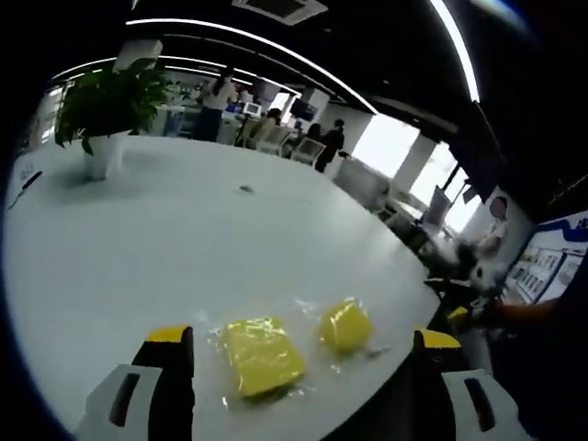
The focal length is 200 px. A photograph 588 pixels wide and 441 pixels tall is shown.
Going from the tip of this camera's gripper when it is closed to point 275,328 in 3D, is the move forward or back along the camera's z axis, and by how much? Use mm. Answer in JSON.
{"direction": "forward", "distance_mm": 84}

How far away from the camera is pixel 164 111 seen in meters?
1.73

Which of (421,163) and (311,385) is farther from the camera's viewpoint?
(421,163)

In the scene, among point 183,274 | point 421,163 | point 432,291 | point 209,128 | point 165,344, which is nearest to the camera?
point 165,344

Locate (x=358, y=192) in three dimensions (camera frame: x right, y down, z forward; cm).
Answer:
(46.0, -38.8, 156.6)

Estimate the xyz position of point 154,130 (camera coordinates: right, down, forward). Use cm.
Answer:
(-212.9, -154.5, 180.9)

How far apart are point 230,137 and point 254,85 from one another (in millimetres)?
956

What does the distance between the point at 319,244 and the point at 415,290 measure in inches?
14.00

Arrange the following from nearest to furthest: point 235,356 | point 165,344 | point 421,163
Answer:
point 165,344 → point 235,356 → point 421,163

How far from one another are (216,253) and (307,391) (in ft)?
0.85

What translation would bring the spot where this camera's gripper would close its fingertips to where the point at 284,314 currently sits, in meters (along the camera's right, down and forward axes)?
(-0.028, 0.065, 0.155)

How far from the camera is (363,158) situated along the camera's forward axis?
4894 mm

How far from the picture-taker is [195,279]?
0.820ft

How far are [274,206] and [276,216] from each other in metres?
0.06

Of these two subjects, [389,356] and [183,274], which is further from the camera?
[389,356]

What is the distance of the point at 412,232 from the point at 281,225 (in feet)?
2.77

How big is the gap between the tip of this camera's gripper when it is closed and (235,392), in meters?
0.14

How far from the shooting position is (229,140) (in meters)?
2.62

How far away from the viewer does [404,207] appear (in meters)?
2.19

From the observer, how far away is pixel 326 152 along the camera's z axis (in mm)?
3267

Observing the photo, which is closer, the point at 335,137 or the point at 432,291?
the point at 432,291

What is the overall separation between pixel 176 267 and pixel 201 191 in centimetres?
26.6

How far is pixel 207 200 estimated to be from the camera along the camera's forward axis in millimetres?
422

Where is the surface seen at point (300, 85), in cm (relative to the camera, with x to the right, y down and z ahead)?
(-11.4, -497.0, 488.3)

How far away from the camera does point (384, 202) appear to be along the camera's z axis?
7.689ft

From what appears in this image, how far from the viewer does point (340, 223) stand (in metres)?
0.68

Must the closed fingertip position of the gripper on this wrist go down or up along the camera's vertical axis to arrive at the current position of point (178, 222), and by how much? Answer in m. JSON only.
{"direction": "up", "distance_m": 0.081}
